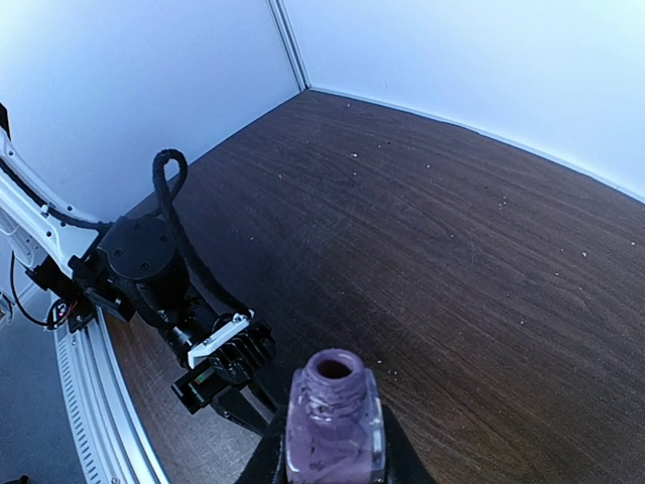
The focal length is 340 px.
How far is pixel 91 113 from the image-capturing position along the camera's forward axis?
0.60 m

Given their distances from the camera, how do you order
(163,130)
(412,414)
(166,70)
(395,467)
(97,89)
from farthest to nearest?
(163,130)
(166,70)
(97,89)
(412,414)
(395,467)

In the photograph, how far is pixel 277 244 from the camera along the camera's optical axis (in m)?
0.50

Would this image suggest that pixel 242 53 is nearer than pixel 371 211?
No

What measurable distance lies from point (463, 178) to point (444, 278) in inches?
7.44

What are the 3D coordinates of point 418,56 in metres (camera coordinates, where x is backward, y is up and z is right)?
(-0.583, 0.354, 0.177)

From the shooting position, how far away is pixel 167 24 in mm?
621

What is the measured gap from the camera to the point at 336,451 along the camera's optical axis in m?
0.06

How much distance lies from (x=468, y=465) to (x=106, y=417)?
1.481ft

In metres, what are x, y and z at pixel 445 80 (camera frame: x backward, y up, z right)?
(-0.574, 0.302, 0.225)

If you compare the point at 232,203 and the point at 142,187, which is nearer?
the point at 232,203

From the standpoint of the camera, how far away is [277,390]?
263 mm

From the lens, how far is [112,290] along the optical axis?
0.28 meters

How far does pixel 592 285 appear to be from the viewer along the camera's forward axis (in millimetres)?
318

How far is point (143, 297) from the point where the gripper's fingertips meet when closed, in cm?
20.3

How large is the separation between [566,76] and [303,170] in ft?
1.56

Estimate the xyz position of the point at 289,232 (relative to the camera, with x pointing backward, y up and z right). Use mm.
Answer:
(-513, 11, -57)

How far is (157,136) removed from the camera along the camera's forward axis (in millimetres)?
739

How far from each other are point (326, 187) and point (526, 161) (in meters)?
0.34

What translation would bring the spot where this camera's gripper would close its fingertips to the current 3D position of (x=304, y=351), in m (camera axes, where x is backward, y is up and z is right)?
(-0.282, -0.072, -0.027)

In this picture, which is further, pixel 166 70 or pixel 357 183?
pixel 166 70

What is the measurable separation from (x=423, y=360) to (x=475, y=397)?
0.07 metres

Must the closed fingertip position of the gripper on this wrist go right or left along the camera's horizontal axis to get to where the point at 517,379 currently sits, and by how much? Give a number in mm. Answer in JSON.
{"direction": "right", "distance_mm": 188}

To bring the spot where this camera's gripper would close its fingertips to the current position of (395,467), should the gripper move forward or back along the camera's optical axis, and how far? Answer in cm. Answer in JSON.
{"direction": "back", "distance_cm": 3.1}

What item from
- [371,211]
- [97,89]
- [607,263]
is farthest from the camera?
[97,89]

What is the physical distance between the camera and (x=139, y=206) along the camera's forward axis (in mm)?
726

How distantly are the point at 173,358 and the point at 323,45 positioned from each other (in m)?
0.76
